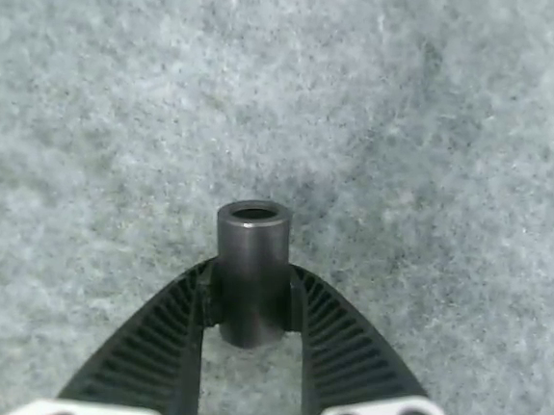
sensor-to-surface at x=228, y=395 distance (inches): 5.3
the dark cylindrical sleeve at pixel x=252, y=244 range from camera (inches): 4.3
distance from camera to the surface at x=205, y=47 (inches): 5.4
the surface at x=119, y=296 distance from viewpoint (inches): 5.1
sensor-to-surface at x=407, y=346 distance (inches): 5.7
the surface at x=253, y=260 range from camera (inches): 4.3
